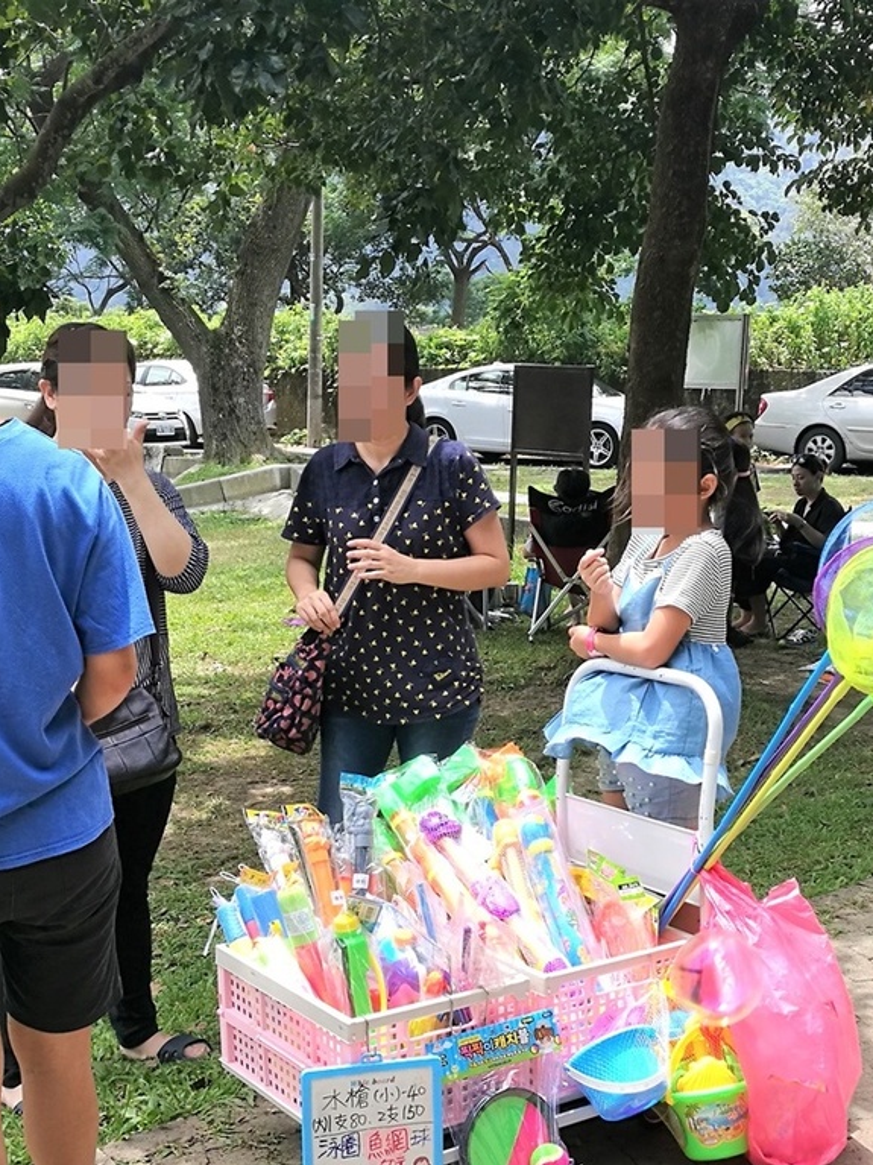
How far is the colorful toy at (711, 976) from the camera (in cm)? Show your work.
Endpoints: (716, 927), (716, 1024)
Physical size: about 21.4 cm
Size in pixels = 1024 - 927 = 97 px
Focal length: about 1610 px
Depth = focal length * physical size / size in pixels = 1610 * 21.4 / 97 = 355.2 cm
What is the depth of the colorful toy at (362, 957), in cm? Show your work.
Endpoints: (347, 909), (372, 1012)
Physical size: about 21.7 cm
Size in pixels = sqrt((372 - 347)^2 + (1012 - 909)^2) = 106 px
Depth = focal length * physical size / size in pixels = 1610 * 21.7 / 106 = 329.6 cm
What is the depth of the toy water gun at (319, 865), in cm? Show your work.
Endpoints: (298, 805), (334, 920)
Physical size: about 26.8 cm
Size in pixels = sqrt((334 - 298)^2 + (920 - 805)^2) = 121 px
Depth = focal length * physical size / size in pixels = 1610 * 26.8 / 121 = 356.6 cm
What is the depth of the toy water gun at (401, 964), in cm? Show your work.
Endpoints: (393, 931), (411, 1005)
Physical size: about 15.7 cm
Size in pixels = sqrt((411 - 393)^2 + (1005 - 931)^2) = 76 px
Depth = focal length * physical size / size in pixels = 1610 * 15.7 / 76 = 332.6 cm
